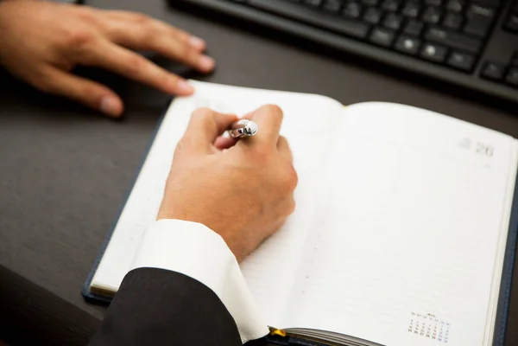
### Longest side of the keyboard key at pixel (453, 39) — how long?
a) 3.1 in
b) 0.5 in
c) 1.7 in
d) 1.0 in
c

### Longest side of the notebook page at pixel (159, 163) — how long?
a) 1.1 in
b) 8.4 in
c) 4.3 in
d) 2.2 in
b

### please estimate depth for the notebook page at pixel (159, 163)
a) 40.9 in
b) 66.9 in
c) 25.0 in
d) 109.4 in
c

### At what distance from the camera does the keyboard key at pixel (453, 39) appear?
a) 6.4 in
b) 53.0 in
c) 26.2 in
d) 13.0 in
c

